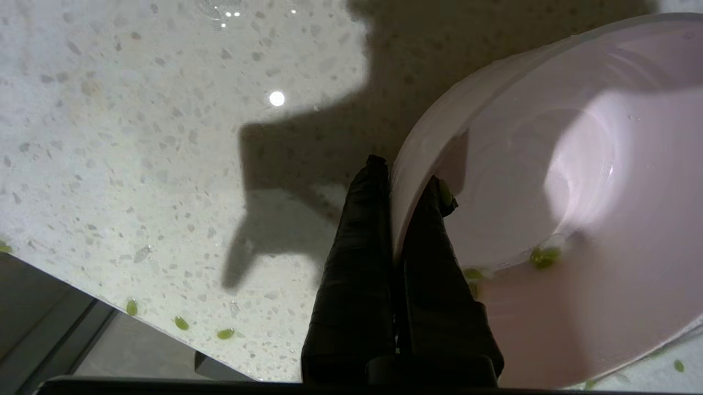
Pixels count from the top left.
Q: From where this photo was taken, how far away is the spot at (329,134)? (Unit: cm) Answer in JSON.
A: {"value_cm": 13.6}
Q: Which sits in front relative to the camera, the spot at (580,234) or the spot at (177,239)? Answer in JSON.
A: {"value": "spot at (177,239)"}
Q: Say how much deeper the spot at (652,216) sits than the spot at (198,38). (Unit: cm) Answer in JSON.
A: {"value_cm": 3.1}
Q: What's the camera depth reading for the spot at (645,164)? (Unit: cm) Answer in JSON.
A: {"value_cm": 14.6}
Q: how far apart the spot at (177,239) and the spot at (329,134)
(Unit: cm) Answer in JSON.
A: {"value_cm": 7.7}
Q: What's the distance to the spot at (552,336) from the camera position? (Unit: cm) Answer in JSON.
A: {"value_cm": 16.0}
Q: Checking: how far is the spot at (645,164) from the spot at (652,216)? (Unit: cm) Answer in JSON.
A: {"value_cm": 2.2}
